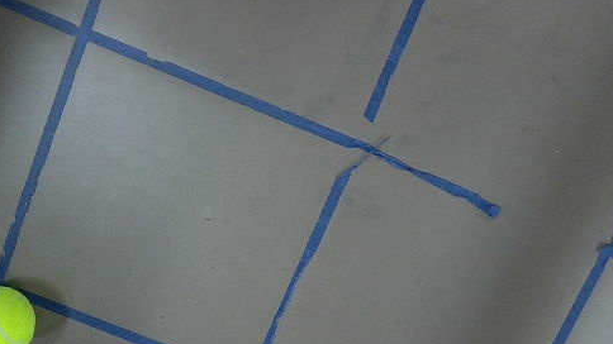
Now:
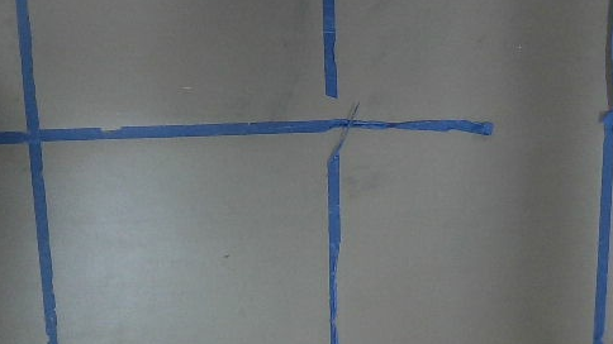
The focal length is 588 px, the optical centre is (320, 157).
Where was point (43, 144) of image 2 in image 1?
[88, 44]
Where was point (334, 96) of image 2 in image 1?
[371, 120]
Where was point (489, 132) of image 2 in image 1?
[493, 214]
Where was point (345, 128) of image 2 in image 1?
[366, 153]
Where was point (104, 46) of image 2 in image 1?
out of view
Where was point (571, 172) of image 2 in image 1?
[550, 283]
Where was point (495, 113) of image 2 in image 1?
[507, 200]
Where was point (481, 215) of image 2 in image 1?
[452, 285]
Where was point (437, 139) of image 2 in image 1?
[444, 200]
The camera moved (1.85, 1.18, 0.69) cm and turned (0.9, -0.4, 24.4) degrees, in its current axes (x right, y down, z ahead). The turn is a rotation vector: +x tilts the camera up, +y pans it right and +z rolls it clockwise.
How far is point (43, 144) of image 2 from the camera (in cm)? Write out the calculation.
Same point in image 1: (88, 44)
Lens distortion: small
Without the rotation = (88, 44) rotated by (-0.9, 0.4, -24.4) degrees = (69, 158)
Disparity in x = 69 - 43 = 26 px
Pixels from centre = 69 - 320 = -251 px
Depth = (focal length × move right - pixels from centre × move ahead) / disparity = (588 × 1.85 - (-251) × 0.69) / 26 = (1087.8 - (-173.19)) / 26 = 1260.99 / 26 = 48.5 cm
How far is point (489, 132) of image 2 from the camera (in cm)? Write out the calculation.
Same point in image 1: (493, 214)
Lens distortion: small
Without the rotation = (493, 214) rotated by (-0.9, 0.4, -24.4) degrees = (508, 145)
Disparity in x = 508 - 489 = 19 px
Pixels from centre = 508 - 320 = 188 px
Depth = (focal length × move right - pixels from centre × move ahead) / disparity = (588 × 1.85 - 188 × 0.69) / 19 = (1087.8 - 129.72) / 19 = 958.08 / 19 = 50.4 cm
